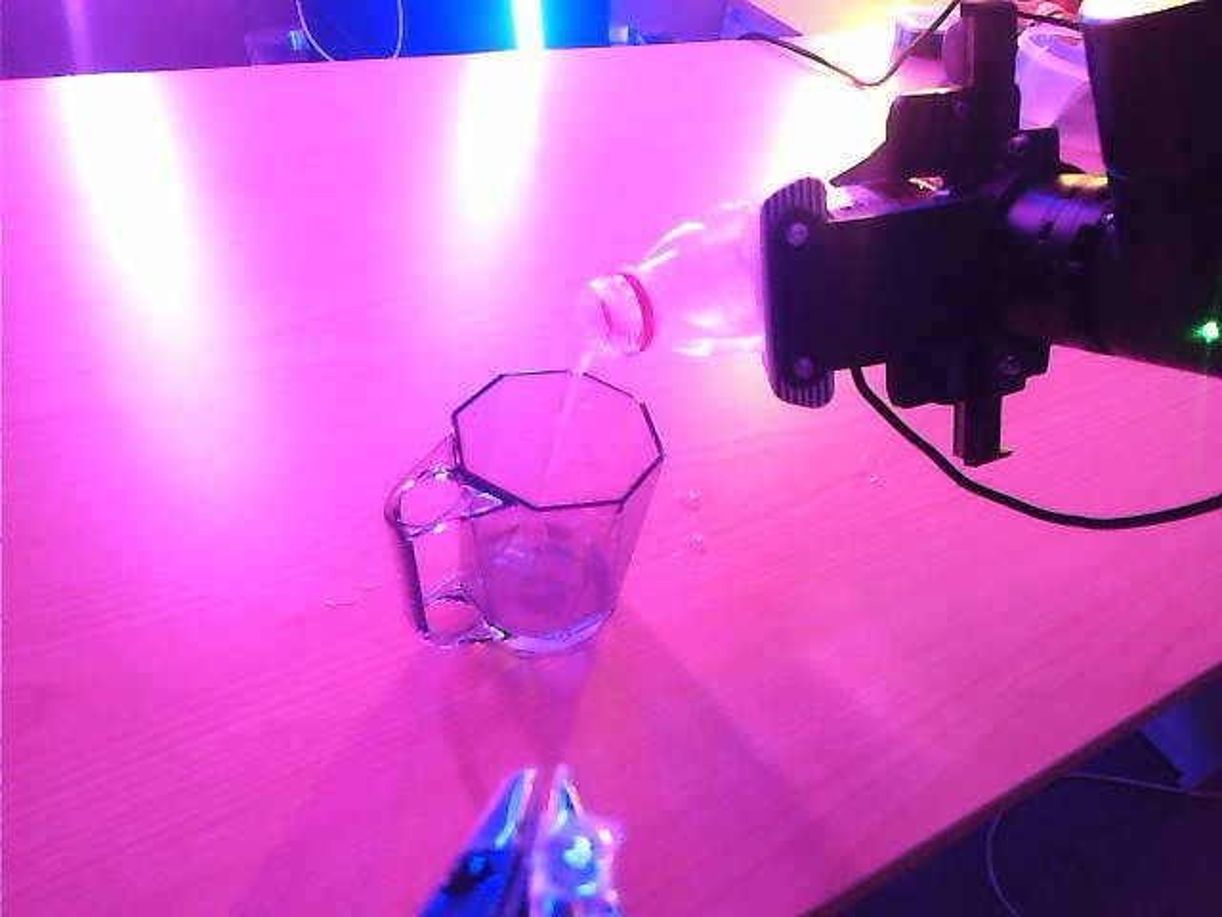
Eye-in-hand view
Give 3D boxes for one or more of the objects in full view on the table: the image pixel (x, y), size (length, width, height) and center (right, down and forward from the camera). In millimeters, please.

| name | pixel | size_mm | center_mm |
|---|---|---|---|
| clear glass mug | [545, 482] | [123, 101, 105] | [-43, 13, 376] |

